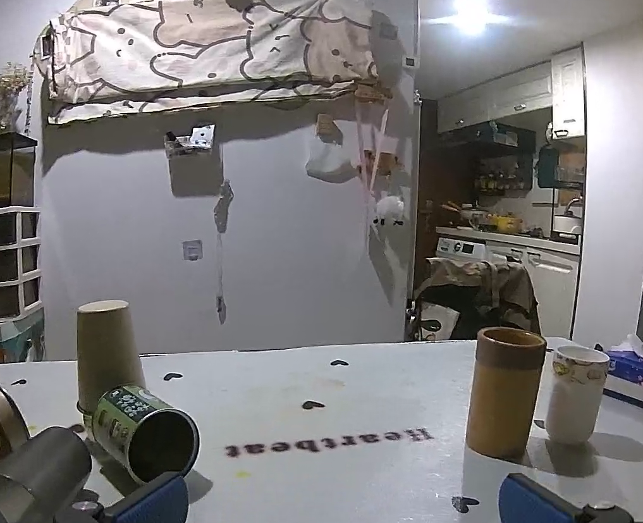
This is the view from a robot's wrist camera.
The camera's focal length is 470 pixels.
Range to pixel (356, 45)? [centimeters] Maybe 127.4 cm.
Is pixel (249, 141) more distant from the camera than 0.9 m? yes
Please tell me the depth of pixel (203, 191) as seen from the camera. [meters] It's 1.288 m away.
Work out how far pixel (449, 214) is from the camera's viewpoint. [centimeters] Pixel (449, 214) sits about 352.1 cm away.
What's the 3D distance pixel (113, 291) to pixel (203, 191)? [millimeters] 377 mm
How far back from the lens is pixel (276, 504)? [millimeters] 336 mm, roughly.
